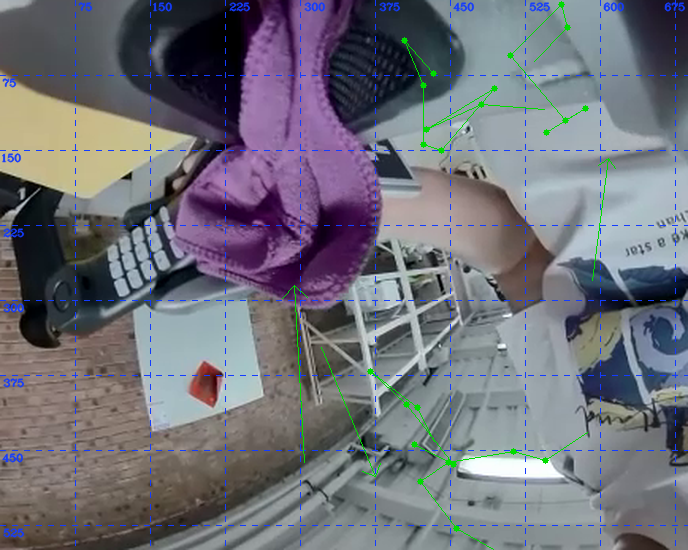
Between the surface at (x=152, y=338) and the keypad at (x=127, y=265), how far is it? Approximately 85.4 cm
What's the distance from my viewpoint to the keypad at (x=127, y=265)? Approximately 10.7 cm
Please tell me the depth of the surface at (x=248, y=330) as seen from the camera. Approximately 102.1 cm
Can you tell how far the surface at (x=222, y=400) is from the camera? Approximately 84.8 cm
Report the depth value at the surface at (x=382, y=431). Approximately 222.1 cm
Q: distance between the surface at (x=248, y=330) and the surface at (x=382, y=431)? Approximately 196.8 cm
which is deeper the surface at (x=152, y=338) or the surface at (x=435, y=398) The surface at (x=435, y=398)
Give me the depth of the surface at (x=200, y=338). Approximately 84.4 cm
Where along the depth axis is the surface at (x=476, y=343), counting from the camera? Approximately 484.7 cm
